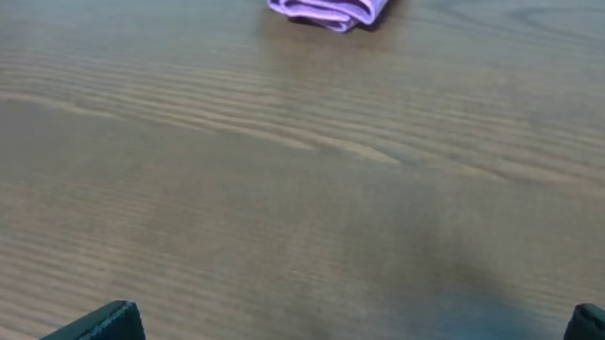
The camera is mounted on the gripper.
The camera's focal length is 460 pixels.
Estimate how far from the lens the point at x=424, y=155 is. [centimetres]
It's roughly 32.3 cm from the lens.
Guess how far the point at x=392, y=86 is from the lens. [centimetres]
Approximately 38.3 cm.
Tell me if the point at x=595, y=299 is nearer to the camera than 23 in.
yes
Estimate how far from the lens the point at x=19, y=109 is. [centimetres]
Maybe 39.0 cm.
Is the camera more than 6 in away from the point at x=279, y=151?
yes
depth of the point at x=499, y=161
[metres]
About 0.313 m.
